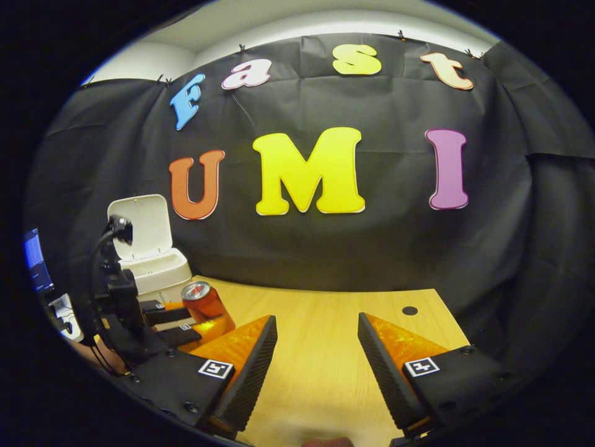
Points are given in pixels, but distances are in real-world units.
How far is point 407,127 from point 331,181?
1.122ft

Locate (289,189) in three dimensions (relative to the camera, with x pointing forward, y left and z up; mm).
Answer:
(649, 29, 129)

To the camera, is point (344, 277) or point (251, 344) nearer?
point (251, 344)

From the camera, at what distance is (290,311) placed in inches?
24.14

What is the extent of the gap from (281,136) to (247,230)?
40.1 centimetres

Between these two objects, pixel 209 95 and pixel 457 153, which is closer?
pixel 457 153

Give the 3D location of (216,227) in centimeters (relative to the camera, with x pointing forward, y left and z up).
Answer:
(75.0, 32.5, -1.6)

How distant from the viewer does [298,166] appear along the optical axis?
62.9cm

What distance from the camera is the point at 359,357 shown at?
1.233ft

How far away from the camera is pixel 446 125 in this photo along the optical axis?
1.511ft

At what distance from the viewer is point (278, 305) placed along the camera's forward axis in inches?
25.81

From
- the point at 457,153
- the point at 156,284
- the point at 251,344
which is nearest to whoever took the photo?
the point at 251,344

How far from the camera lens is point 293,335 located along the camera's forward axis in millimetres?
493

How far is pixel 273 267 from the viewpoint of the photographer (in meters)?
0.737

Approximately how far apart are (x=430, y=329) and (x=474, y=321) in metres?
0.483

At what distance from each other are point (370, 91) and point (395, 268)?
29.19 inches

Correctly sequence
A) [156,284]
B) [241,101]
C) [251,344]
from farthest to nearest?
[241,101] > [156,284] > [251,344]

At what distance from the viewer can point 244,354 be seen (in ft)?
0.289

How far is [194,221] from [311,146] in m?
0.586

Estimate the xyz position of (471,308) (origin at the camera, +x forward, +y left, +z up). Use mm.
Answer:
(540, -752, -424)

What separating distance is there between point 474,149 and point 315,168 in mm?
589

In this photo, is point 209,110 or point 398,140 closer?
point 398,140

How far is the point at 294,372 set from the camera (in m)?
0.345
